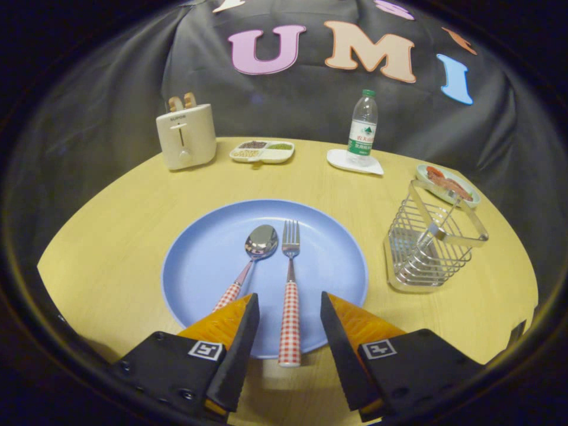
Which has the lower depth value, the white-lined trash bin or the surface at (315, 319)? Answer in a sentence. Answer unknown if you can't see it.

unknown

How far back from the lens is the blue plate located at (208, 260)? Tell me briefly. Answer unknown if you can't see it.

Somewhere near 8.1 inches.

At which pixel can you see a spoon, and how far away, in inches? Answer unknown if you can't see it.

(252, 257), 8.3 inches

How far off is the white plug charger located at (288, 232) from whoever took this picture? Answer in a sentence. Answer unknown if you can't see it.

unknown

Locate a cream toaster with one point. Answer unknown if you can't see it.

(186, 135)

